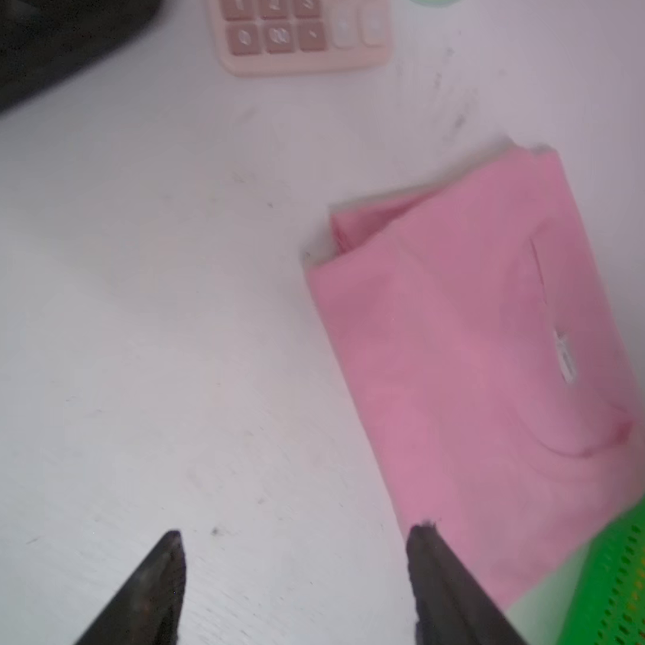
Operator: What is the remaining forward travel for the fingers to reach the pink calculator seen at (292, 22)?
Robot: 0.223m
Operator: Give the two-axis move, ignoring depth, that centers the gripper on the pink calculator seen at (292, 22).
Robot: 0.007m to the left and 0.130m up
